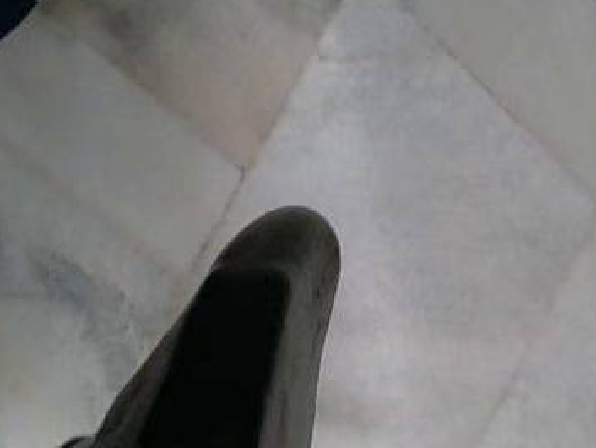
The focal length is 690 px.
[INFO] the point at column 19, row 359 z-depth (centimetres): 63.7
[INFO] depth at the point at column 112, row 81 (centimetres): 63.9
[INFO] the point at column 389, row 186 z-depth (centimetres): 63.3
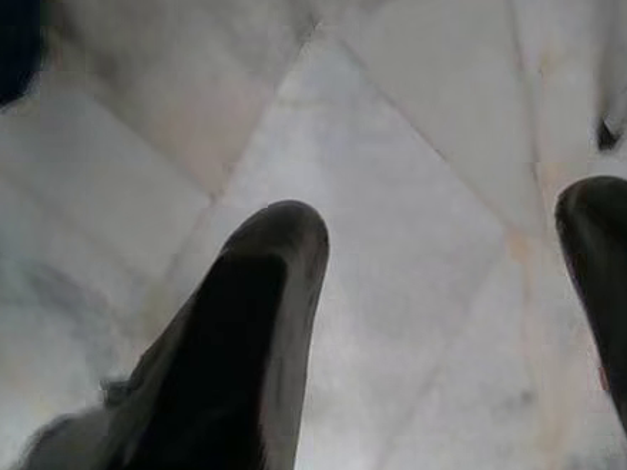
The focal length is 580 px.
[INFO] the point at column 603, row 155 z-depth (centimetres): 66.6
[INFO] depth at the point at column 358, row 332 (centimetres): 65.1
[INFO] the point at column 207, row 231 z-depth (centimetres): 63.1
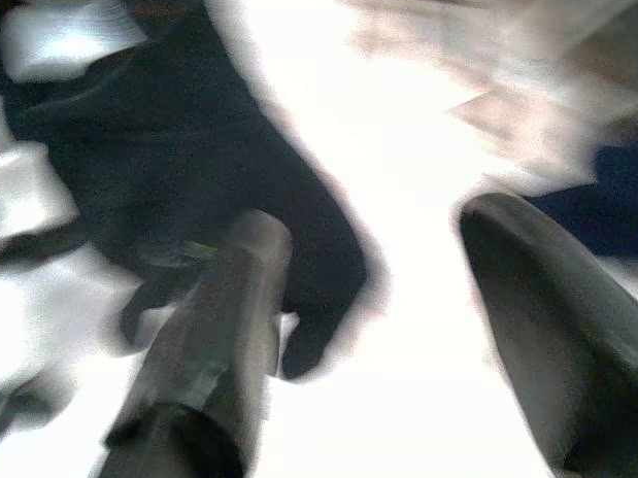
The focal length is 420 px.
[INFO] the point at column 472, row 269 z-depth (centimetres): 9.3
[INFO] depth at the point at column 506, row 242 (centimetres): 7.9
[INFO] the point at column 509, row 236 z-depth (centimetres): 7.9
